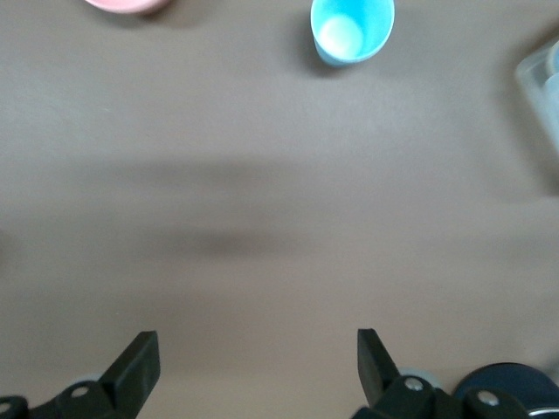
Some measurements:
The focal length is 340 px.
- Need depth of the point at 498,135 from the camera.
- 408 millimeters
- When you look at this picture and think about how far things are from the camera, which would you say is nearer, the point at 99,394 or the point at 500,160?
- the point at 99,394
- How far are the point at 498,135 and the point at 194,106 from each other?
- 372 millimeters
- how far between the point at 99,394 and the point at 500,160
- 466 millimeters
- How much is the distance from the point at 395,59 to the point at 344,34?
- 66 millimeters
